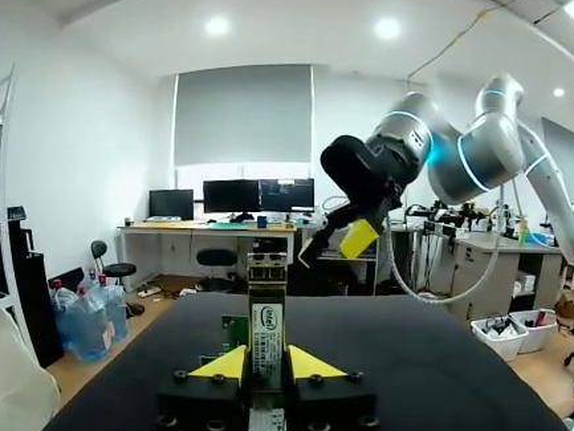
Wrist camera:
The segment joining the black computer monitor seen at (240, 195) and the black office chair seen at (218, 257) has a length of 976mm.
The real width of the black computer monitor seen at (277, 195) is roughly 345mm.
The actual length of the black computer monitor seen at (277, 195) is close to 550mm.
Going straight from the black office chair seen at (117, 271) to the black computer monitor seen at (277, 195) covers 1730mm.
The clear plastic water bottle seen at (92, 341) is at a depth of 1476mm.
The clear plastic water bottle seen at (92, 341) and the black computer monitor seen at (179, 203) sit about 2030mm from each other.
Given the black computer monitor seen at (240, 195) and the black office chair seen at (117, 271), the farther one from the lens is the black computer monitor.
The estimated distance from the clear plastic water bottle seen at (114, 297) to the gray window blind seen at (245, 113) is 2348mm.
